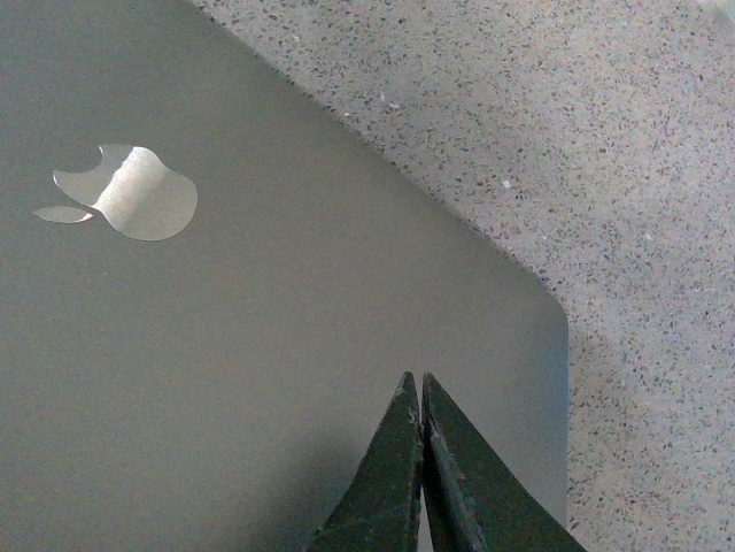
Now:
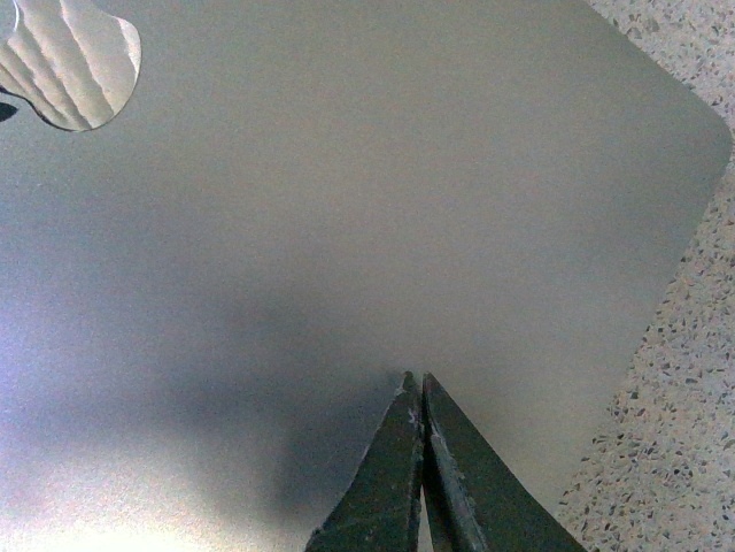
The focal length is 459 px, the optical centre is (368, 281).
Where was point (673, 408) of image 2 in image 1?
hidden
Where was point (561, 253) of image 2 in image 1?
hidden
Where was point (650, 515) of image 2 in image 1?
out of view
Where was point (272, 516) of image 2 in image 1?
out of view
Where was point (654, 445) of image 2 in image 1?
hidden
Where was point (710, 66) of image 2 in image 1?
[557, 259]
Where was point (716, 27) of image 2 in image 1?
[560, 233]
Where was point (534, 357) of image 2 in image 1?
hidden
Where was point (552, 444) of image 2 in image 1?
hidden
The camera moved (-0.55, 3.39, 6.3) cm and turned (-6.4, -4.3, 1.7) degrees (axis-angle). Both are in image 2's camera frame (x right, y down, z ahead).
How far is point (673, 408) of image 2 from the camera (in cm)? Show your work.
Same point in image 1: hidden, so can't triangulate
Estimated depth ≈ 15.0 cm
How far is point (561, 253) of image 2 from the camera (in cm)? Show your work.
Same point in image 1: hidden, so can't triangulate
Estimated depth ≈ 12.1 cm
